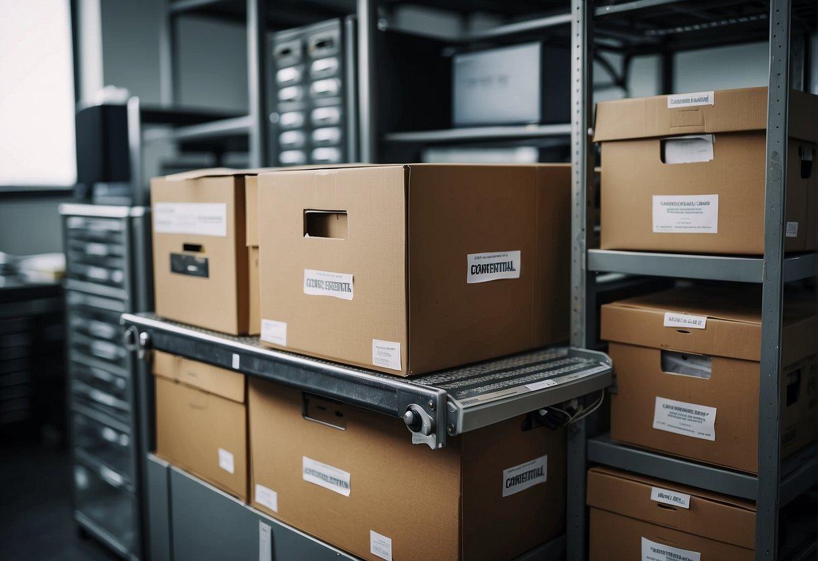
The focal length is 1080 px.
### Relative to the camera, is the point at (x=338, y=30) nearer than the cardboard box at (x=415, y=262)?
No.

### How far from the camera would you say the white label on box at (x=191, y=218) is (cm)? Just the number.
210

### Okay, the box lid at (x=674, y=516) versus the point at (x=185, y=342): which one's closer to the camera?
box lid at (x=674, y=516)

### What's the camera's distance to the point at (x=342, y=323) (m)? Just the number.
1.74

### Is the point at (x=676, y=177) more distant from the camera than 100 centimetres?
Yes.

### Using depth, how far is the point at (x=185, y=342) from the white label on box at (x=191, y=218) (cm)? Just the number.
24

